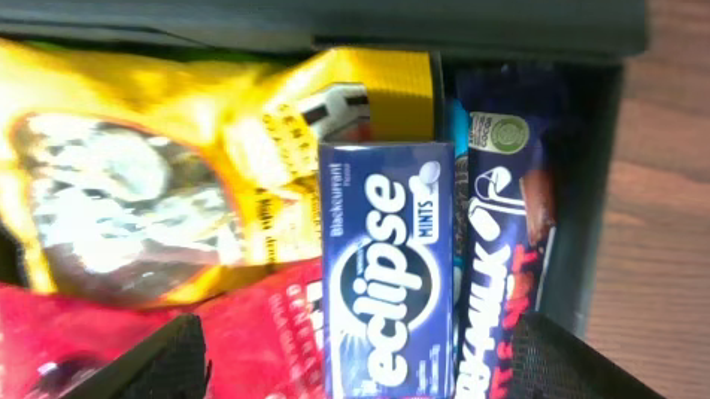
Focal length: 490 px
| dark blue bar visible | true |
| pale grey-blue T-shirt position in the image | no pale grey-blue T-shirt visible |
